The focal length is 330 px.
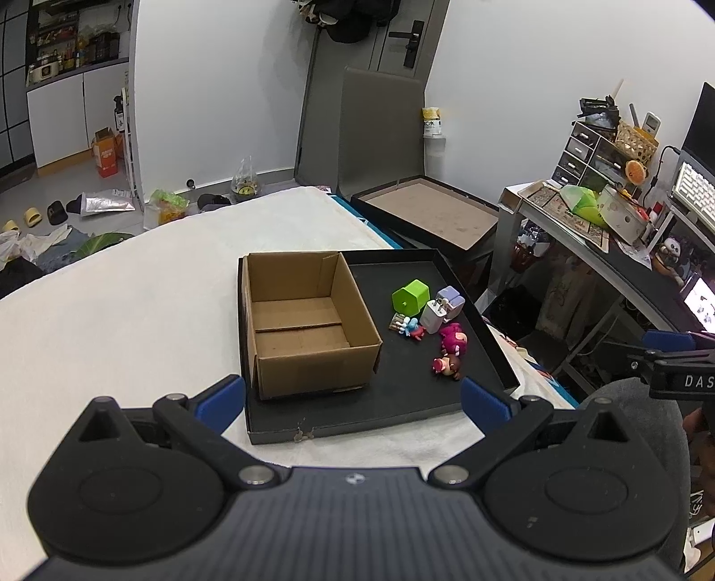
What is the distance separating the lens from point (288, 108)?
1.583 m

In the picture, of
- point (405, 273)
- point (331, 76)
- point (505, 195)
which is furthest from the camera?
point (331, 76)

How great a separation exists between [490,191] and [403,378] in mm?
822

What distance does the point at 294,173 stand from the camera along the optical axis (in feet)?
6.269

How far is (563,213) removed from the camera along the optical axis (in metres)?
0.537

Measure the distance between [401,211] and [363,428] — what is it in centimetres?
67.1

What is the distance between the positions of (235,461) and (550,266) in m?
0.985

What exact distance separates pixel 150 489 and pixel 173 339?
486 mm

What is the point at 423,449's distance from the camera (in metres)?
0.409

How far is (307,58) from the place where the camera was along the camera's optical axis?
1.422 metres

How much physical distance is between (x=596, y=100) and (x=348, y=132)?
0.729m

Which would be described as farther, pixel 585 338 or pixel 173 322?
pixel 585 338

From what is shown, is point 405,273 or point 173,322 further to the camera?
point 405,273

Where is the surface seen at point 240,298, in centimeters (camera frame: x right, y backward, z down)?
(-19.2, -54.2, 0.2)

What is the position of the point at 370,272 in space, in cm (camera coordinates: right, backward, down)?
(3.3, -66.0, -4.8)

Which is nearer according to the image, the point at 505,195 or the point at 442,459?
the point at 442,459

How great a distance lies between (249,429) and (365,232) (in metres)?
0.518

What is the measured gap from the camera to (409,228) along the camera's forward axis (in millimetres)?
807

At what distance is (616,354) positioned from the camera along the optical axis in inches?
6.69

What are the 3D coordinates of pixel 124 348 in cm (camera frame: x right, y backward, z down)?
(-36.3, -43.1, 8.1)

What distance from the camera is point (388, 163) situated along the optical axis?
105.3 centimetres

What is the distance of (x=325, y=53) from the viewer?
1360 mm

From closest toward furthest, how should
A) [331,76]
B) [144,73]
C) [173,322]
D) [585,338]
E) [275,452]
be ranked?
[275,452] → [173,322] → [585,338] → [144,73] → [331,76]
